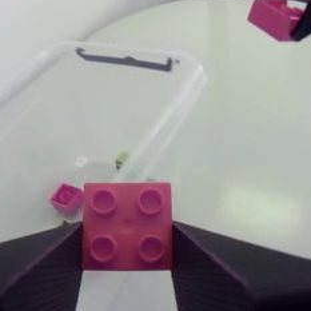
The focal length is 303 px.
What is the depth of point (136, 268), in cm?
9.6
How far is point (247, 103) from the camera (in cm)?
47.5
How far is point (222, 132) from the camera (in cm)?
43.8
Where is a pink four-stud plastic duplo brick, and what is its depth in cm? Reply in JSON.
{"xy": [127, 224], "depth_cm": 10.0}
